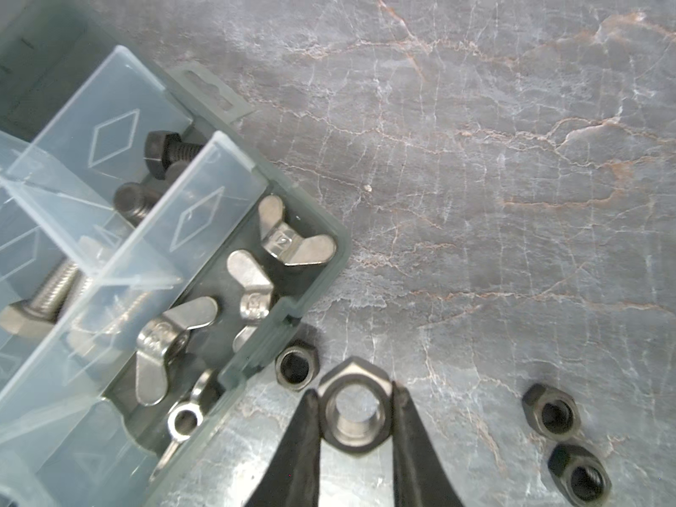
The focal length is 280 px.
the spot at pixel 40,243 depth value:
6 in
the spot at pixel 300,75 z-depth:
7 in
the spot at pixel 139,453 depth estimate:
6 in
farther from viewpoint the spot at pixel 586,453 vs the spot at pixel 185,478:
the spot at pixel 185,478
